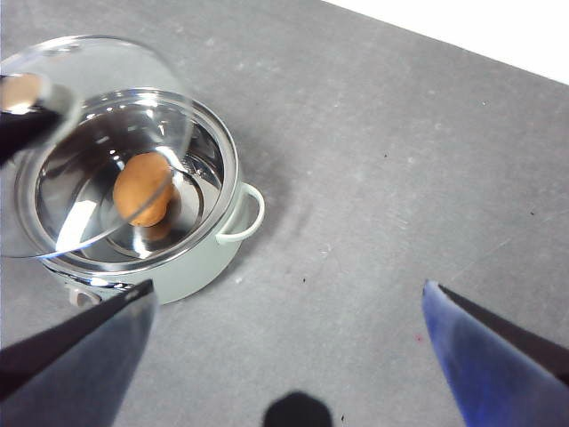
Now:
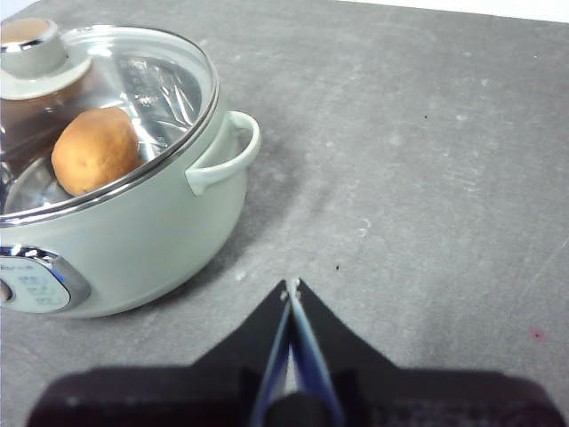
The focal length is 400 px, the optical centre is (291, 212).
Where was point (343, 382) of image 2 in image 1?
on the gripper
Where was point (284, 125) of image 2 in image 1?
[276, 149]
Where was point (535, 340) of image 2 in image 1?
[417, 342]
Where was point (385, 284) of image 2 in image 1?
[333, 295]
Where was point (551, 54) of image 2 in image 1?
[497, 102]
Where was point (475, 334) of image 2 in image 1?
[382, 334]
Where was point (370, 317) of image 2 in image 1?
[321, 317]
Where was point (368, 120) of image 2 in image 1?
[342, 153]
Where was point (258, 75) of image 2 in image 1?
[257, 90]
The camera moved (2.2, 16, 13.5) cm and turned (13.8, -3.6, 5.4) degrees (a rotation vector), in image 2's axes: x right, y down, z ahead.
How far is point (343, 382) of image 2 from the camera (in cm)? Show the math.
In image 1: it moves with the camera, so can't triangulate
Estimated depth ~ 6.6 cm
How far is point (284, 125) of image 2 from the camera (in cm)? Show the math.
In image 1: (276, 149)
Lens distortion: small
With the camera's turn undone = (276, 149) rotated by (-13.8, 3.6, -5.4) degrees = (300, 246)
Disparity in y = 246 - 125 = 121 px
Pixels from centre = 246 - 212 = 34 px
Depth = (focal length * move down - pixels from centre * move ahead) / disparity = (400 * 16 - 34 * 13.5) / 121 = (6400 - 459) / 121 = 5941 / 121 = 49.1 cm
